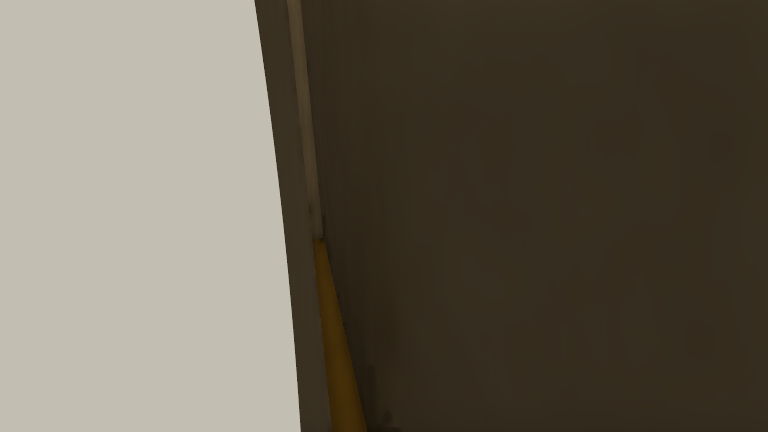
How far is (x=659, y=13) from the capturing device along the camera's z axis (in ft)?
0.305

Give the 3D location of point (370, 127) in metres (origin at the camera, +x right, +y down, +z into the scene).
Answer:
(-0.020, -0.128, 0.494)

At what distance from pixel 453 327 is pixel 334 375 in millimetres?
1124

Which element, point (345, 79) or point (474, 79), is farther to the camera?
point (345, 79)

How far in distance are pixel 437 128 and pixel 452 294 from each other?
12.5cm

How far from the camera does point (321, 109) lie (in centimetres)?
152.1

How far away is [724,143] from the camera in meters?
0.082

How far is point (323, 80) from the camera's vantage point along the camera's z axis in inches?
48.96

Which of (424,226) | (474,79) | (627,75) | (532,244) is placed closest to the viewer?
(627,75)

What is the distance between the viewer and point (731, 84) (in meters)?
0.079

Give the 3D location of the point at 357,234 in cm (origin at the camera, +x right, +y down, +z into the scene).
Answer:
(-5.9, 4.1, 75.8)

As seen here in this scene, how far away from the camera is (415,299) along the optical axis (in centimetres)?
35.7

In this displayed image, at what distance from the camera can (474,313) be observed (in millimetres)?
224

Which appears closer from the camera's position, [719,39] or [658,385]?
[719,39]

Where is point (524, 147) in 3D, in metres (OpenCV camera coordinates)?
(0.064, -0.031, 0.156)

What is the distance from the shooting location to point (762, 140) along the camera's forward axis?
75mm

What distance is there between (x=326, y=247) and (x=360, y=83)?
2176mm

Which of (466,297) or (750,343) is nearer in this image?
(750,343)

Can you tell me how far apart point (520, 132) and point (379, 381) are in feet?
2.052

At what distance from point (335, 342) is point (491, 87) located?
1.432 metres

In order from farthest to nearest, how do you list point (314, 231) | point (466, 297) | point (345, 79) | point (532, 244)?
point (314, 231) → point (345, 79) → point (466, 297) → point (532, 244)

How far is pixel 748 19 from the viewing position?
0.246 feet

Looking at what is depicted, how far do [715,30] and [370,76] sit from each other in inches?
16.37
